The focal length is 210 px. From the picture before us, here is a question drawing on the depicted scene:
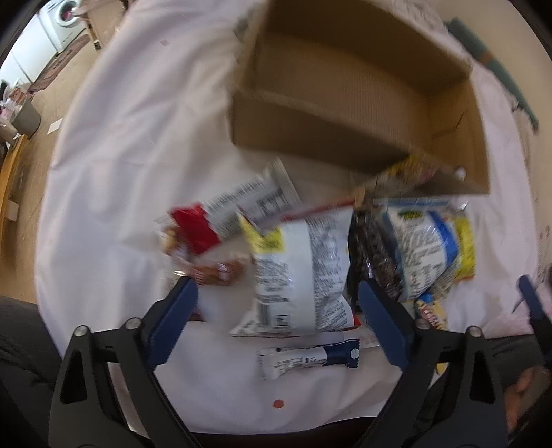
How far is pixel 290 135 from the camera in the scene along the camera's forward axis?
5.84 inches

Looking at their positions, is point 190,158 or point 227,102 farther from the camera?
point 227,102

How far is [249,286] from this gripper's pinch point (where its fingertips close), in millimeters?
47

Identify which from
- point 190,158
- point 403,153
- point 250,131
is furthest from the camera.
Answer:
point 190,158

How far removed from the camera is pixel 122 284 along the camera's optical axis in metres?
0.144

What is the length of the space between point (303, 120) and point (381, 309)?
0.111m

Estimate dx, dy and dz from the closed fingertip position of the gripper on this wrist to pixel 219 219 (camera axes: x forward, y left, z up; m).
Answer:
(0.029, 0.044, 0.036)

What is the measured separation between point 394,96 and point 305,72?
134mm

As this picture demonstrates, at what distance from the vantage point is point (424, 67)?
7.18 inches

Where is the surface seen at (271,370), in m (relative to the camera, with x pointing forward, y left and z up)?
(0.140, 0.005, -0.120)

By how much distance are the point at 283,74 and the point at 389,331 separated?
249mm

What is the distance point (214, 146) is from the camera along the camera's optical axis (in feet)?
0.607

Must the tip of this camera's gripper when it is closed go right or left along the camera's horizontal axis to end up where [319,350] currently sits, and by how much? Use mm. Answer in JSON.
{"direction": "right", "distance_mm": 35}

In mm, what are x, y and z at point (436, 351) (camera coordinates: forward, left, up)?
(45, -53, -43)

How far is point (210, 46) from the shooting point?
8.30 inches

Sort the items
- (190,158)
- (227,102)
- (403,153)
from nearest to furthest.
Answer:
1. (403,153)
2. (190,158)
3. (227,102)

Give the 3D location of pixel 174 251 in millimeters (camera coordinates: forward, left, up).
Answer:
(148, 79, -23)

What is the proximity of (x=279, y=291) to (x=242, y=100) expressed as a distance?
113 mm

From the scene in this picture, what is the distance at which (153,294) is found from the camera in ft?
0.489

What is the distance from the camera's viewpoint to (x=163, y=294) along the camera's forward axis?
0.151 meters

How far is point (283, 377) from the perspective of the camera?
0.150m

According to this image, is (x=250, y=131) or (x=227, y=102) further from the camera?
(x=227, y=102)

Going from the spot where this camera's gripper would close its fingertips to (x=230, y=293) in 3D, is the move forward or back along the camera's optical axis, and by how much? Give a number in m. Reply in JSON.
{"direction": "forward", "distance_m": 0.032}

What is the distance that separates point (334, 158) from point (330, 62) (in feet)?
0.488

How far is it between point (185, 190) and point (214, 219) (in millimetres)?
43

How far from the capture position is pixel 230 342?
15.2 centimetres

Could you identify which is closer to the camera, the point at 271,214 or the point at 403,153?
the point at 403,153
